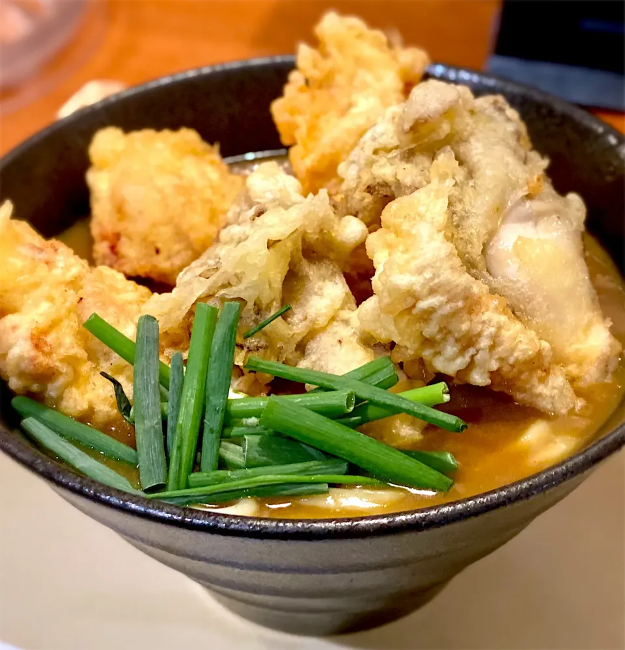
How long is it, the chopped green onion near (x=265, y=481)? Roughly 2 inches.
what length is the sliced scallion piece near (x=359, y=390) Approximately 2 inches.
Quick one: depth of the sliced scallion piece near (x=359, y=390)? Approximately 11 inches.
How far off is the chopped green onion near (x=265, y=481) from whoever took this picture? Approximately 10 inches.
